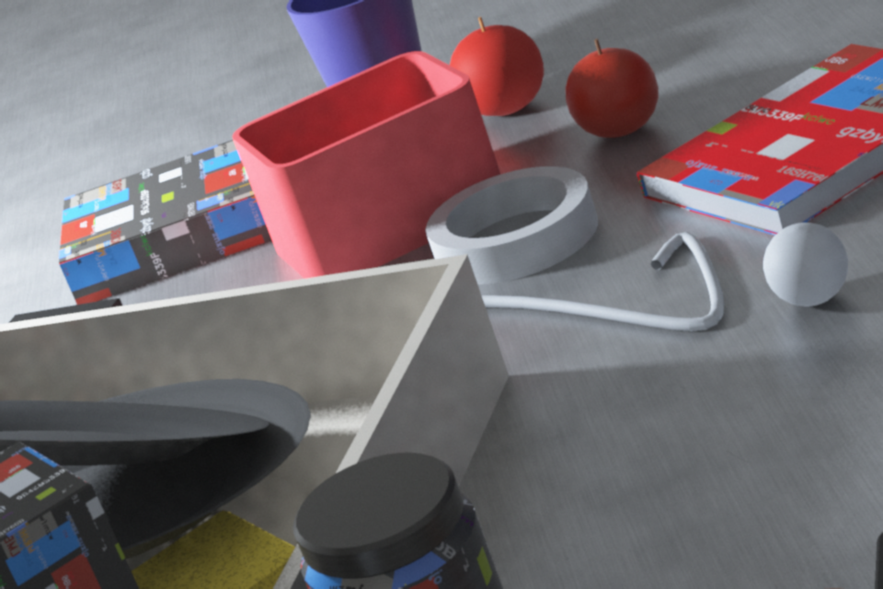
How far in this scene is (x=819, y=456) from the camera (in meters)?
0.914

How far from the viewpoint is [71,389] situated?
1.149 meters

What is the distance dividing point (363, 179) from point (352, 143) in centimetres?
2.4

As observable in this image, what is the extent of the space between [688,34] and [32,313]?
19.71 inches

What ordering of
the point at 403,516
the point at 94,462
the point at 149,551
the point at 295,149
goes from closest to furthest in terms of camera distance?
the point at 403,516
the point at 94,462
the point at 149,551
the point at 295,149

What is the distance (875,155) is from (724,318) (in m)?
0.159

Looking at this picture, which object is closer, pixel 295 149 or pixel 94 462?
pixel 94 462

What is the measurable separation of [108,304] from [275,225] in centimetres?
11.6

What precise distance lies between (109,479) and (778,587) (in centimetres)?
37.0

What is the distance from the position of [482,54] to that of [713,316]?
38.2 cm

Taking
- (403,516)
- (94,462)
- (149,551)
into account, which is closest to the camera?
(403,516)

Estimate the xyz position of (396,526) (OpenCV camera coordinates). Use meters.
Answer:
(-0.017, 0.090, 0.778)

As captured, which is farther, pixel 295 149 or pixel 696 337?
pixel 295 149

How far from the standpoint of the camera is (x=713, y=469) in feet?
3.055

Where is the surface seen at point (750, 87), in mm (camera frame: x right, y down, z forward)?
(201, -135, 1311)

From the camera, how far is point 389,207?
1235mm

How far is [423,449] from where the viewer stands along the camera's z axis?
95.3 cm

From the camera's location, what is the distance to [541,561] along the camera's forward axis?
909 millimetres

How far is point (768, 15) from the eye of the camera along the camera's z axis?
55.70 inches

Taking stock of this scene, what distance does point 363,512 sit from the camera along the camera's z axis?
79.5 centimetres

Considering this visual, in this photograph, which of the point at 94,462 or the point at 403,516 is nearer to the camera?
the point at 403,516

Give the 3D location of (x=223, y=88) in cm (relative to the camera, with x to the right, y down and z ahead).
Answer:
(-17.9, -16.8, 164.6)

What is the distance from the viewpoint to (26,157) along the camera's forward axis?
1.646 metres
